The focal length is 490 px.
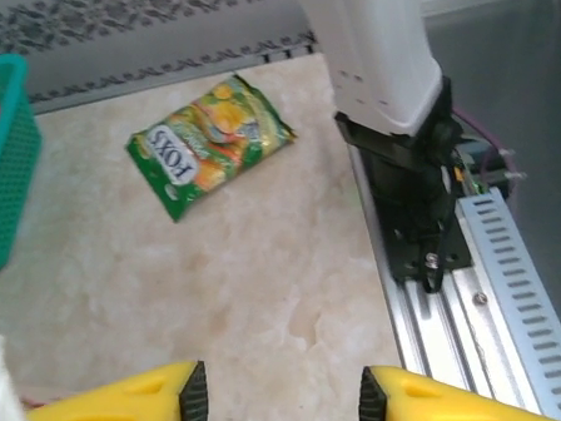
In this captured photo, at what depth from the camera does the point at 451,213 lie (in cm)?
45.0

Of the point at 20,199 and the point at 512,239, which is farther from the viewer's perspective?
the point at 20,199

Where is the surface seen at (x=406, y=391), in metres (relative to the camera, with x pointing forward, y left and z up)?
(0.080, -0.020, -0.029)

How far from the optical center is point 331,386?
1.307 feet

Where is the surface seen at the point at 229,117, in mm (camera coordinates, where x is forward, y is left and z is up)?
(549, 56, 104)

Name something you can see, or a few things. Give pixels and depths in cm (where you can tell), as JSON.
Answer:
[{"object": "green snack packet", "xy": [212, 145], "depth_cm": 53.3}, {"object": "white cord", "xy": [11, 417]}]

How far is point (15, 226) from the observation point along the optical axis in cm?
54.9

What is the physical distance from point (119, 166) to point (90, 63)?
217mm

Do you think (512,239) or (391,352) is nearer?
(391,352)

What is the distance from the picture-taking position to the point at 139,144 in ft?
1.877

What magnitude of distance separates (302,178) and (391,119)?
19.9cm

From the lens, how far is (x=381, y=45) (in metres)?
0.264

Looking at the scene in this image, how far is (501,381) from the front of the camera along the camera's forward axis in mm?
377

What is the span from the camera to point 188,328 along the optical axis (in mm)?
449

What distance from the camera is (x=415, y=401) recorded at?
75mm

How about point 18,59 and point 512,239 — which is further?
point 18,59

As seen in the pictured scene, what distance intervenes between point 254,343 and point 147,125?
318 millimetres

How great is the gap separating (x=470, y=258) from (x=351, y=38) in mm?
249
